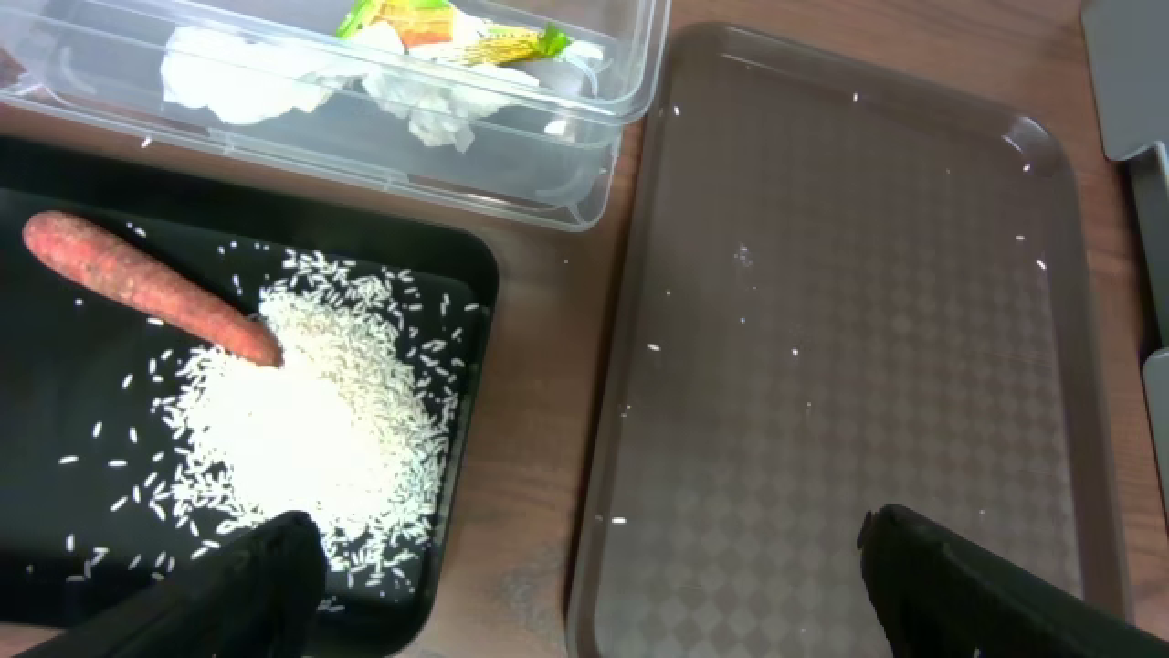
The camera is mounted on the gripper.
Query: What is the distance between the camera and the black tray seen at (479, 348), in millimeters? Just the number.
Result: 307
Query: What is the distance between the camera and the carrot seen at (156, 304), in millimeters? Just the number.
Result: 267
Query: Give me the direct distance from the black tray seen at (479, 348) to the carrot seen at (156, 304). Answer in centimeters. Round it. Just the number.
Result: 15
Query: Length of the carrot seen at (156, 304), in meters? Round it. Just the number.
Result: 0.12
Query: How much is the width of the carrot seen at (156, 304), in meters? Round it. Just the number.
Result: 0.02
